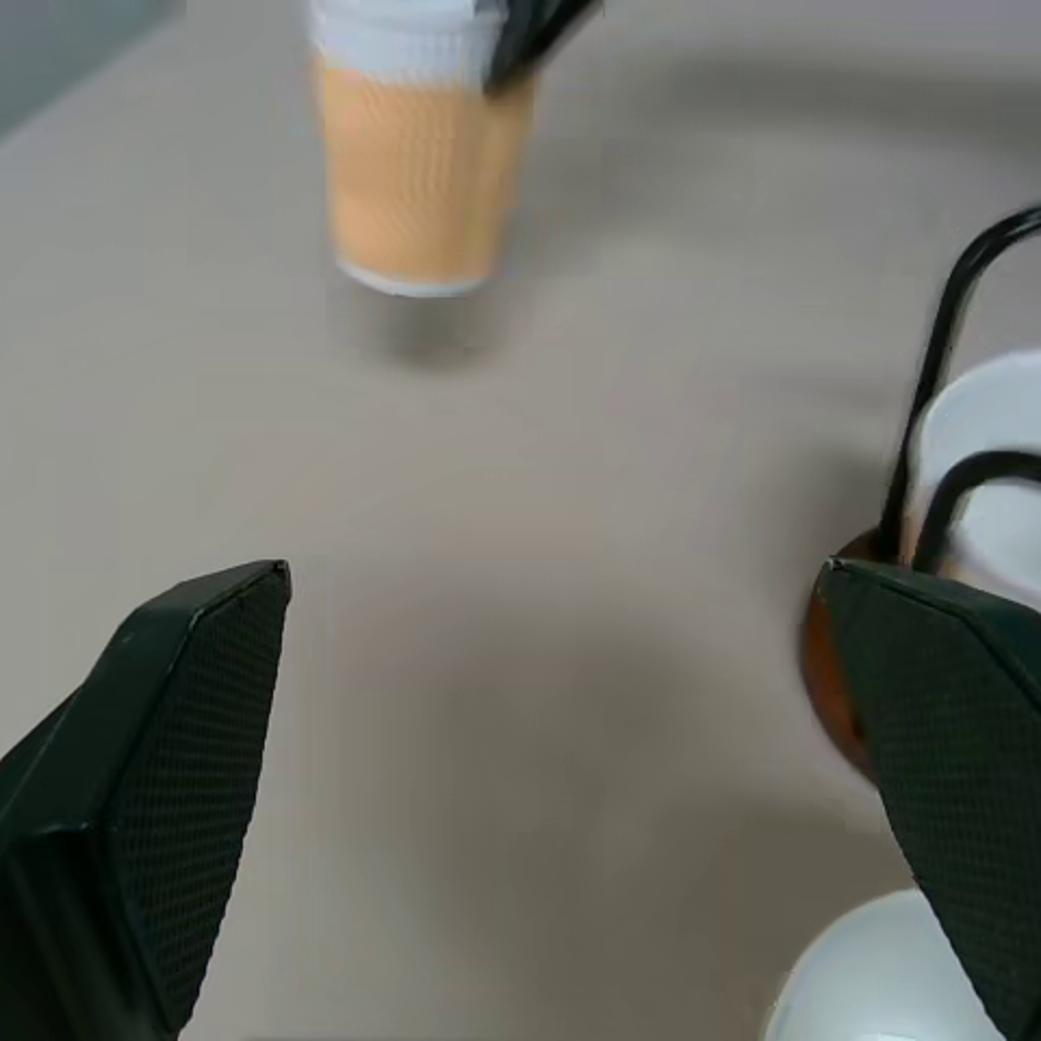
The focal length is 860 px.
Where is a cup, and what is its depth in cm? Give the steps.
Location: (423, 152)
Opposite edges: (326, 148), (523, 148)
Size in pixels = 523 - 326 = 197 px
Physical size: about 6.3 cm
Depth = focal length * physical size / size in pixels = 860 * 6.3 / 197 = 27.5 cm
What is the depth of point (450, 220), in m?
0.276
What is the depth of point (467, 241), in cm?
28.5
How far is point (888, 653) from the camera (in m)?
0.091
